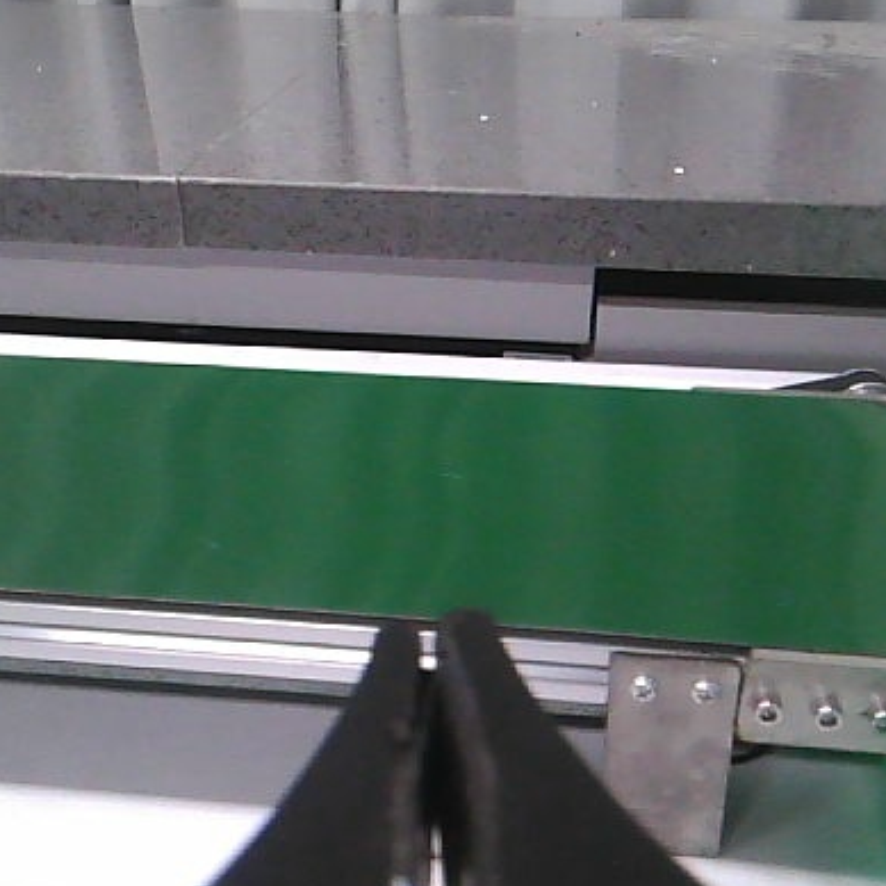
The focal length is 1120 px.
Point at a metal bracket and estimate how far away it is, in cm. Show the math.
Pixel: (670, 702)
Edges: (606, 750), (729, 757)
Size in the image = sqrt((729 - 606)^2 + (757 - 750)^2) = 123 px
Actual size: about 3.3 cm
Distance = focal length * actual size / size in the image = 1120 * 3.3 / 123 = 30.0 cm
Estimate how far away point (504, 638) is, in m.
0.301
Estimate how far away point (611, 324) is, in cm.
61.8
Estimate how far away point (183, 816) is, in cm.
33.6
